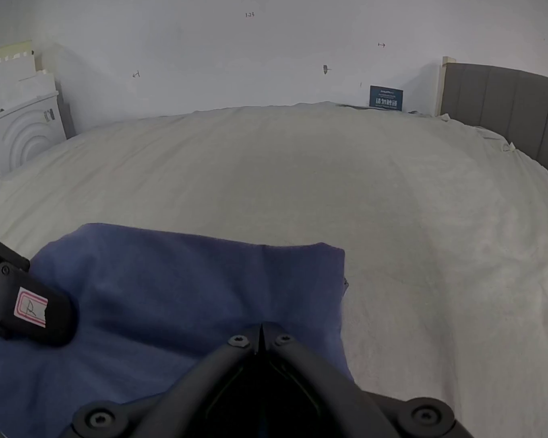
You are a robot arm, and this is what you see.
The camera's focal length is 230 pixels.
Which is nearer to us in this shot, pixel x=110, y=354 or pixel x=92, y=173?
pixel x=110, y=354

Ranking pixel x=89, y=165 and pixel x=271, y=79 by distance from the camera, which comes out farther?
pixel x=271, y=79

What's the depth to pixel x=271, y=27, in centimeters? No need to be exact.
81 cm

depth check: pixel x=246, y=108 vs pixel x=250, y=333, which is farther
pixel x=246, y=108

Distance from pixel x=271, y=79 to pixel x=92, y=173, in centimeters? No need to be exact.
90 cm

